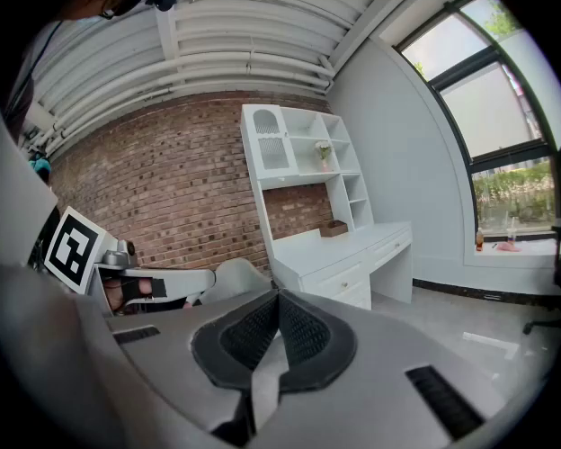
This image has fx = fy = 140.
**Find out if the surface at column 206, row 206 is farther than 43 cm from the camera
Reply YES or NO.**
YES

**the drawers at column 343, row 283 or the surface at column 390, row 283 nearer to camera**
drawers at column 343, row 283

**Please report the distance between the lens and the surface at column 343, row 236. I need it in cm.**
100.8

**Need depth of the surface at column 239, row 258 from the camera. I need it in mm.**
972

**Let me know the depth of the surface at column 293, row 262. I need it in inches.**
26.6

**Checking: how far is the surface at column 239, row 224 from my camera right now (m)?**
1.078

